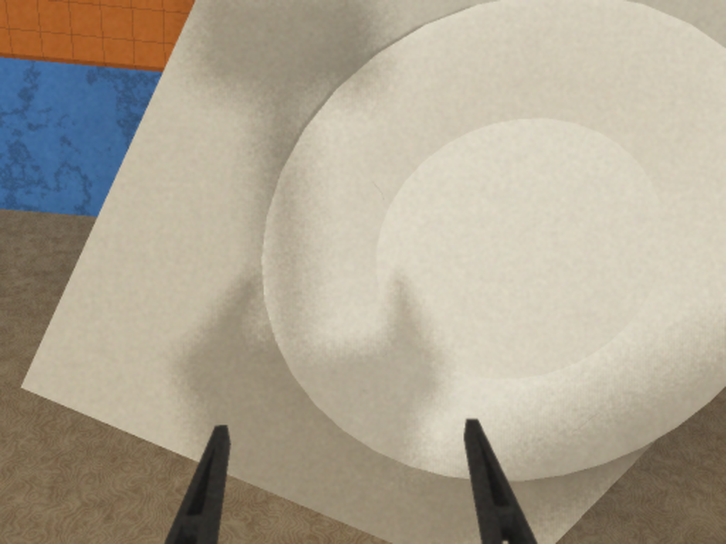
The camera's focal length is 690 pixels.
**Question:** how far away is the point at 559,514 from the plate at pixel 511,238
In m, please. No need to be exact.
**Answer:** Around 0.15 metres.

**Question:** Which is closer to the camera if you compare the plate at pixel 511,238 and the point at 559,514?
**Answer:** The plate at pixel 511,238.

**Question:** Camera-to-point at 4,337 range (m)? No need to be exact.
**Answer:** Around 0.69 metres.

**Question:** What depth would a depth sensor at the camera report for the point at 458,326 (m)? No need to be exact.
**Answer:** Around 0.28 metres.

